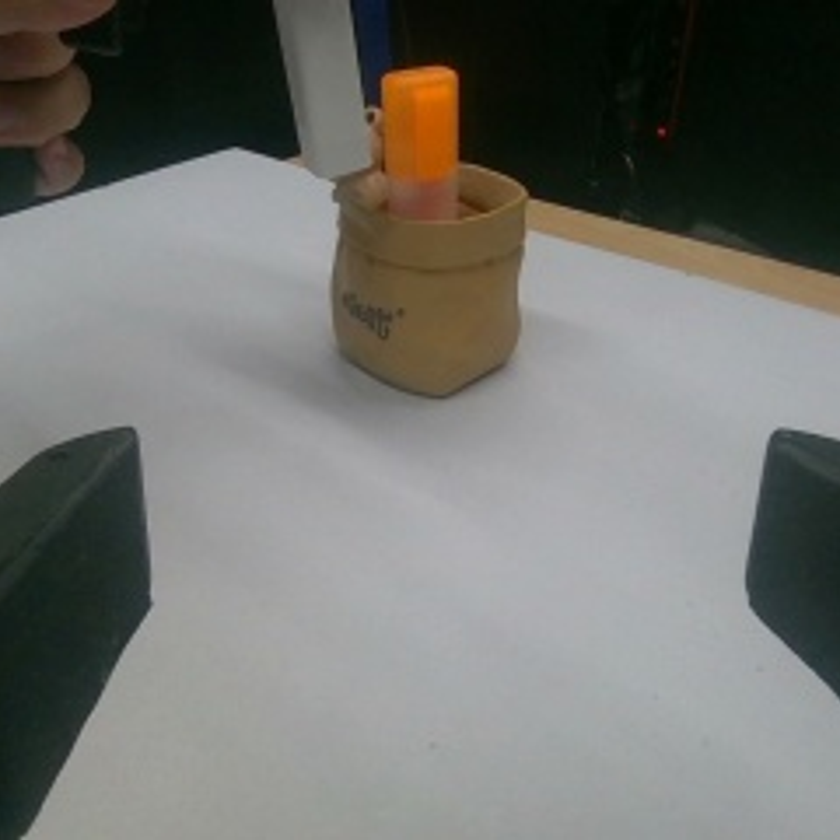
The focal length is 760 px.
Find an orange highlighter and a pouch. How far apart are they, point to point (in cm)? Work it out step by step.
Orange highlighter: at (418, 141), depth ~ 27.0 cm
Pouch: at (428, 299), depth ~ 29.4 cm
Difference in the image plane ~ 5.3 cm
Depth difference = 29.4 - 27.0 = 2.4 cm
Straight-line distance = sqrt(difference in the image plane**2 + depth difference**2) = sqrt(5.3**2 + 2.4**2) = 5.8 cm
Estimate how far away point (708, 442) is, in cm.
29.1
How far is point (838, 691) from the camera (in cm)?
8.4
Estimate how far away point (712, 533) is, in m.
0.25
